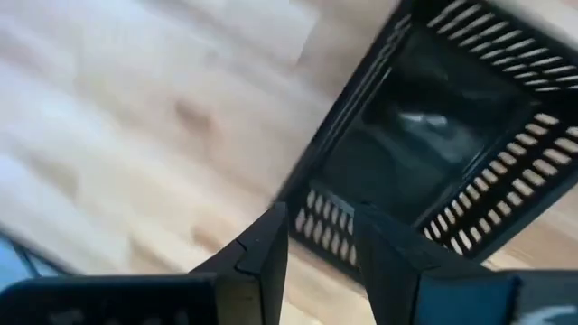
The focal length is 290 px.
Tool tip moves 10 centimeters along its heading. Still short of the black basket at (444,143) afterwards? True or false?
False.

Left/right offset of the black basket at (444,143) with respect to the end effector, in cm?
right 9

